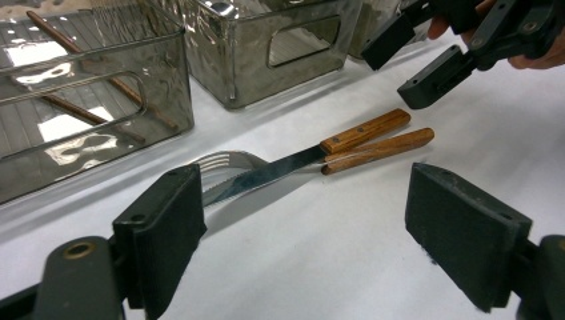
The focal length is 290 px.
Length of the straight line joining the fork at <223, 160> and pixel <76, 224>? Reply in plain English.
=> Best guess: 3.7 in.
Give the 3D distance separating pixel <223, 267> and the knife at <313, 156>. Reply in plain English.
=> It comes to 3.6 in.
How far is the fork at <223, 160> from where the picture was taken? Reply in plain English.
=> The depth is 8.1 in.
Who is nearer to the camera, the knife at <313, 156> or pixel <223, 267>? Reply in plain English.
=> Closer: pixel <223, 267>
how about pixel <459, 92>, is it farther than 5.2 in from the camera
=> Yes.
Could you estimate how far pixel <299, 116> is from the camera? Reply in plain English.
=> 9.8 in from the camera.
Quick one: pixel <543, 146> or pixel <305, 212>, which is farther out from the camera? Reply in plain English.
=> It would be pixel <543, 146>.
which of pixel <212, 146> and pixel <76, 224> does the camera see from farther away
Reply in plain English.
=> Probably pixel <212, 146>.
